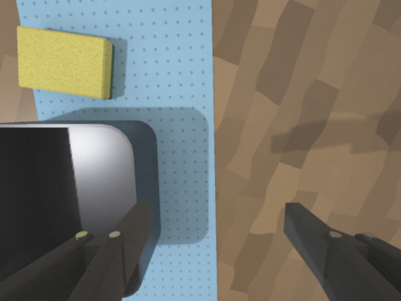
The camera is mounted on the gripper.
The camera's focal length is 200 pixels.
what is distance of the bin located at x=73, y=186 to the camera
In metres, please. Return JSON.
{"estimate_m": 0.288}

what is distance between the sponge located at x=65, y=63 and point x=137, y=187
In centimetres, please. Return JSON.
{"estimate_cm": 17.6}

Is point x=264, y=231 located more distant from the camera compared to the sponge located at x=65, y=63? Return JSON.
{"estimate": true}

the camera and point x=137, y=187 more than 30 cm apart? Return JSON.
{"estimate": false}

